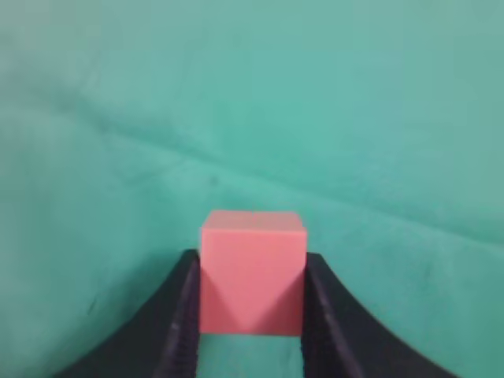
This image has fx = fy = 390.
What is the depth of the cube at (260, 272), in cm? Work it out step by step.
Real size ≈ 2.8 cm
Endpoints: (201, 271), (303, 274)
Apparent size = √((303 - 201)² + (274 - 271)²) = 102 px
Depth = focal length · real size / apparent size = 390 · 2.8 / 102 = 10.7 cm
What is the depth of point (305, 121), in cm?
20.7
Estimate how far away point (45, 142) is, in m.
0.193
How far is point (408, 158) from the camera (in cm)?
21.3
